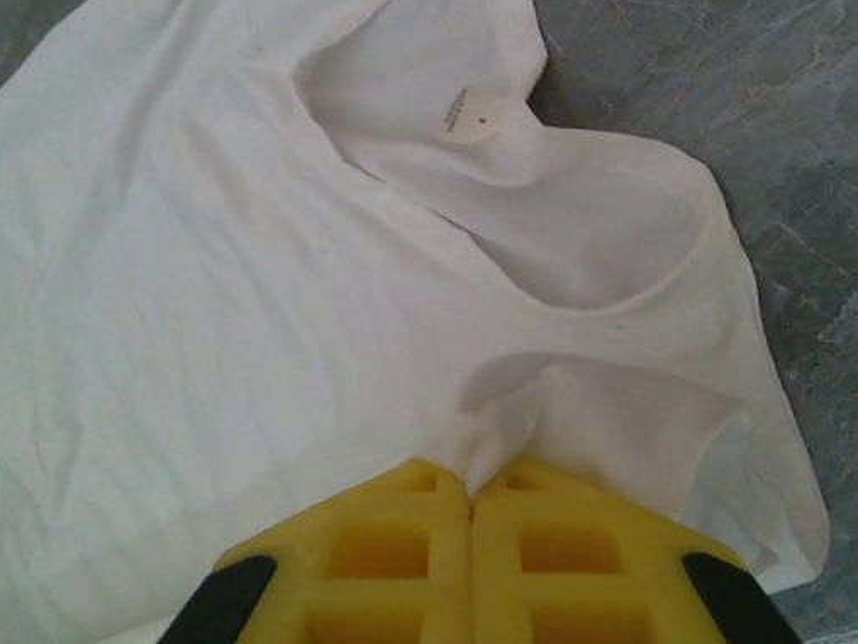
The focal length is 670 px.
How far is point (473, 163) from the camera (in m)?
0.246
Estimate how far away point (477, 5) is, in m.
0.256
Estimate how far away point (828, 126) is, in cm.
20.5
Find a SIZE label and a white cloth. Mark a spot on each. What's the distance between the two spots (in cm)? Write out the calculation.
SIZE label: pixel (473, 119), depth ~ 24.8 cm
White cloth: pixel (228, 280), depth ~ 32.2 cm
Offset in the image plane ~ 13.7 cm
Depth offset = 32.2 - 24.8 = 7.4 cm
Distance = sqrt(offset in the image plane**2 + depth offset**2) = sqrt(13.7**2 + 7.4**2) = 15.6 cm
